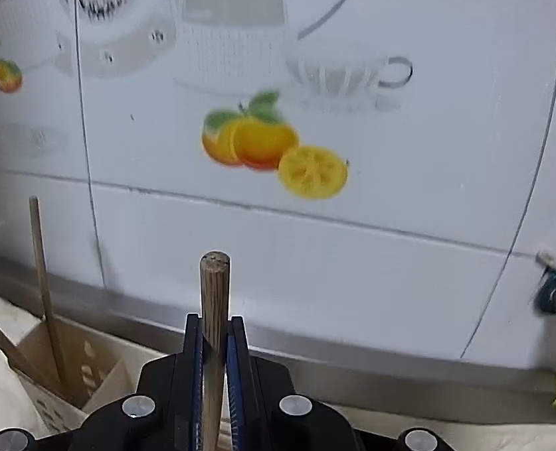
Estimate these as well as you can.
farther from viewpoint the point at (261, 441) vs the point at (46, 406) - the point at (46, 406)
the point at (268, 164) range from camera - 27.1 cm
nearest to cam (the point at (471, 30)|the point at (230, 105)) - the point at (471, 30)
the point at (525, 72) ↔ the point at (439, 71) distance - 5.9 cm
the point at (439, 71) z-depth - 22.1 cm
measured depth of the point at (525, 72) - 20.7 cm
